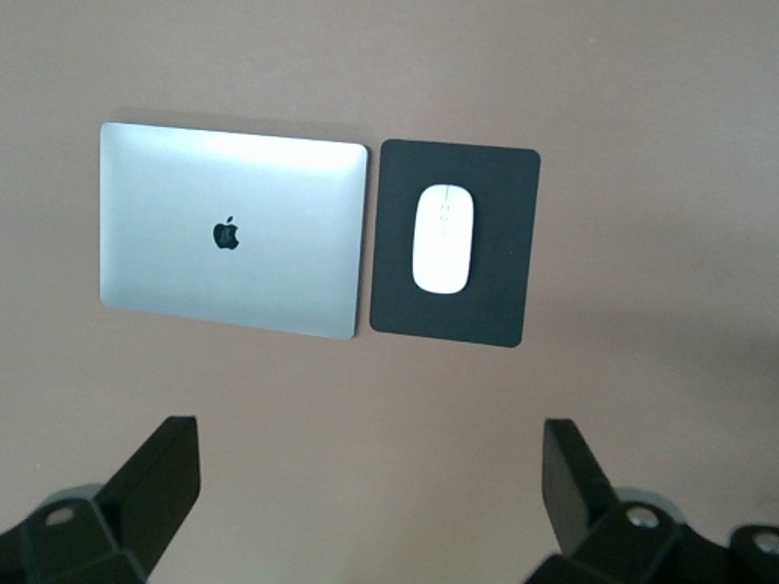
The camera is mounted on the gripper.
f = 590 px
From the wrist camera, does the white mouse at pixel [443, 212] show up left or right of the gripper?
It's right for the white mouse at pixel [443, 212].
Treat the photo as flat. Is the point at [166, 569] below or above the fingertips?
The point at [166, 569] appears below the fingertips in the photo.
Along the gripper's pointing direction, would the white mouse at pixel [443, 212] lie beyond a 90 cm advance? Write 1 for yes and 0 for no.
0
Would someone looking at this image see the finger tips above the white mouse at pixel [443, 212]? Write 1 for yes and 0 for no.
0.
